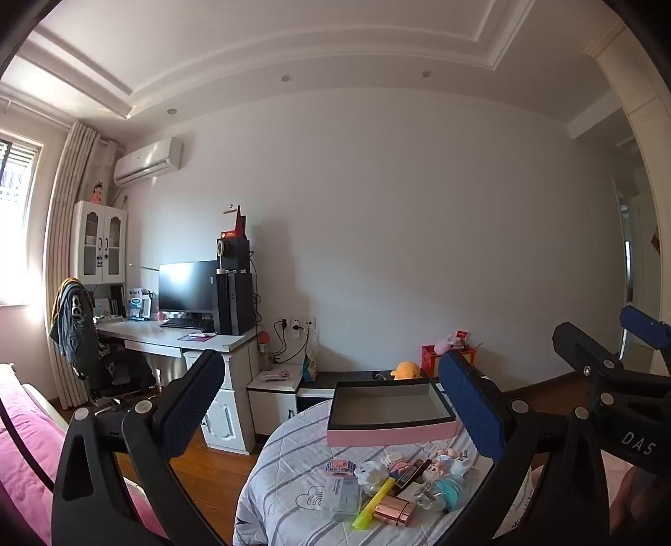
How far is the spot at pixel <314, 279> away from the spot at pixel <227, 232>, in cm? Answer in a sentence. The segment joining the spot at pixel <314, 279> and the spot at pixel <227, 232> has a length of 66.0cm.
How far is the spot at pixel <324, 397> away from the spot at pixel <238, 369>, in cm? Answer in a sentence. The segment joining the spot at pixel <324, 397> and the spot at pixel <238, 369> has a length of 50.7cm.
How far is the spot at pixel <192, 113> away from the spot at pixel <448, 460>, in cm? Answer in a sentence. The segment joining the spot at pixel <192, 113> and the spot at pixel <448, 460> has a length of 278.8cm.
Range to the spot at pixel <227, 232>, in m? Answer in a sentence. Looking through the camera, the spot at pixel <227, 232> is about 1.542m away.
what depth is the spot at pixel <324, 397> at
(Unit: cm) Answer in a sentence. The range from the camera to the spot at pixel <324, 397> is 135.6cm.
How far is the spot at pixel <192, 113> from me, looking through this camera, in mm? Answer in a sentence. From the lens, the spot at pixel <192, 113> is about 1810mm away.
